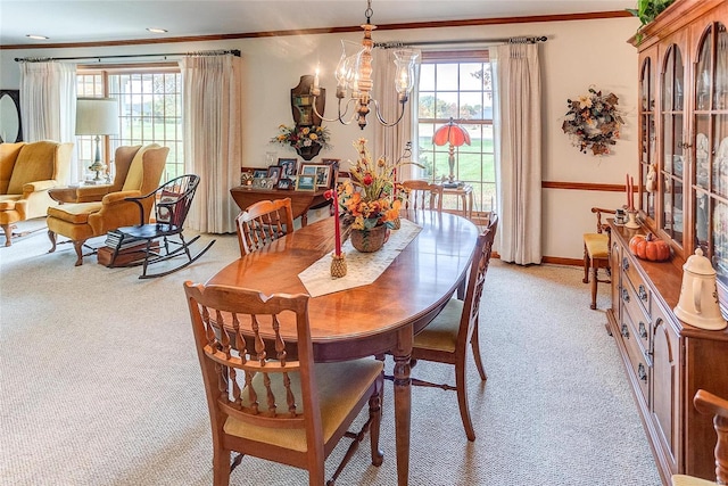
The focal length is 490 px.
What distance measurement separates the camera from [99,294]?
157 inches

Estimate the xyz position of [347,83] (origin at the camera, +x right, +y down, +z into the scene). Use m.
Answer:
(-0.09, -0.91, 2.79)

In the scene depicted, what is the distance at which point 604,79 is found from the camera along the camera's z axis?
452 cm

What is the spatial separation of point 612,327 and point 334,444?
92.0 inches

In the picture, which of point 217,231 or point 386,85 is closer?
point 386,85

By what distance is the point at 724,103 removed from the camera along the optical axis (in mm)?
1741

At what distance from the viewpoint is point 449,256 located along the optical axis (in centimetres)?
238

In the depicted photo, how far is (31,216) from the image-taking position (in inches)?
229

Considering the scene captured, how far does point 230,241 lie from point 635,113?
14.4 ft

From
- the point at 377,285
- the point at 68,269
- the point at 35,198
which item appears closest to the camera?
the point at 377,285

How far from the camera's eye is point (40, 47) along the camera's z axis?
21.9 feet

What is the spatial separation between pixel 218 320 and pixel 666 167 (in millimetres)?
2389

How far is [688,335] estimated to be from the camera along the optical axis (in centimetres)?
159

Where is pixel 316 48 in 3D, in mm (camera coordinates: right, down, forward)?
(-522, -2153, 5422)

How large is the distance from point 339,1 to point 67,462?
12.7 ft

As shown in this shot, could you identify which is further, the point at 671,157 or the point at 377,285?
the point at 671,157

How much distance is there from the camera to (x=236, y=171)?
593 cm

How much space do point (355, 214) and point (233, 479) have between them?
1218 mm

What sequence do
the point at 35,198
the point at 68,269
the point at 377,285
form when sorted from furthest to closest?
1. the point at 35,198
2. the point at 68,269
3. the point at 377,285

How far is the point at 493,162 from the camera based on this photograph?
5.15 metres

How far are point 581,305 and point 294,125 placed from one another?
3623 mm

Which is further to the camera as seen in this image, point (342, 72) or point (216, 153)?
point (216, 153)

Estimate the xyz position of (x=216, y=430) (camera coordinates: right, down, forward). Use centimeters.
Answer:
(-46, 58, 152)
